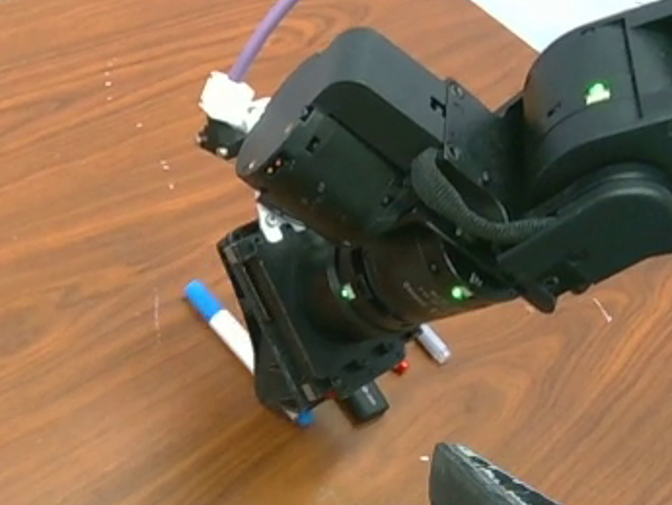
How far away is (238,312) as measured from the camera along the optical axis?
1.660 ft

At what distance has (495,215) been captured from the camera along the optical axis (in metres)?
0.276

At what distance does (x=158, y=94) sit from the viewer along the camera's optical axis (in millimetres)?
636

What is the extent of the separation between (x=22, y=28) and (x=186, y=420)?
402 mm

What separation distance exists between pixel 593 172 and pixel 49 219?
384mm

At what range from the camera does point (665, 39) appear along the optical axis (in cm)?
27.2

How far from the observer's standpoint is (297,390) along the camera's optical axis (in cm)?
38.7

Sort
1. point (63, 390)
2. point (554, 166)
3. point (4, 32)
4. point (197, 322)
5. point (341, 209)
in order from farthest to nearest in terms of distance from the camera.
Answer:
1. point (4, 32)
2. point (197, 322)
3. point (63, 390)
4. point (341, 209)
5. point (554, 166)

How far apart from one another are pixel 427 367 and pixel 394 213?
0.252 m

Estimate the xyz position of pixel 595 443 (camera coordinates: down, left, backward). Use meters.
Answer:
(0.128, -0.171, -0.514)

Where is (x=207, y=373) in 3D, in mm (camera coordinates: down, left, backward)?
(76, 81, -469)

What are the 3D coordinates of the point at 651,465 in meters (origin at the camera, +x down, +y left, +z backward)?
(0.142, -0.208, -0.516)

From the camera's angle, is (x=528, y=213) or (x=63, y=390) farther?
(x=63, y=390)

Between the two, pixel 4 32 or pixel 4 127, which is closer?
pixel 4 127

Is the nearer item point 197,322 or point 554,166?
point 554,166

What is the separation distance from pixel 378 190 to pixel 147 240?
11.25 inches

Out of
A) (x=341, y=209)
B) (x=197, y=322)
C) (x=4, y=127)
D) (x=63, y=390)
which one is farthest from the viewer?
(x=4, y=127)

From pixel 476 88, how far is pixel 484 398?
352 mm

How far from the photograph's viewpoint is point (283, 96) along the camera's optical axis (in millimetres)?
292

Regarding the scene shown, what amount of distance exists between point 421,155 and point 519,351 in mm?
311

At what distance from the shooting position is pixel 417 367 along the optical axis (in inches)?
20.36

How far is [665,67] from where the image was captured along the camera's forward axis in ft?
0.856

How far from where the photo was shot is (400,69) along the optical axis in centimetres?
28.2
